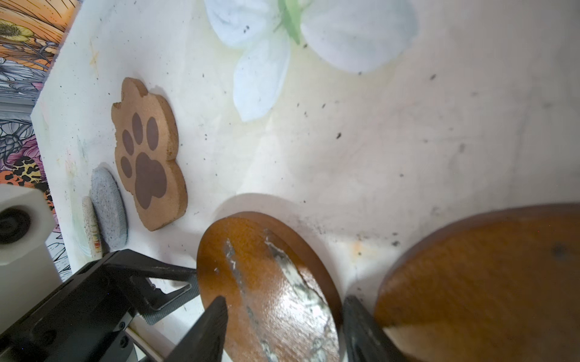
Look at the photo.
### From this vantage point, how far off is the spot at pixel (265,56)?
It's roughly 4.0 in from the lens.

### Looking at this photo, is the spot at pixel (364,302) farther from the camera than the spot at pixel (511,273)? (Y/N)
Y

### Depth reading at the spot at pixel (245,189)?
It's 4.9 in away.

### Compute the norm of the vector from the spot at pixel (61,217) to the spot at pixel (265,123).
About 27.5 in, straight-line.

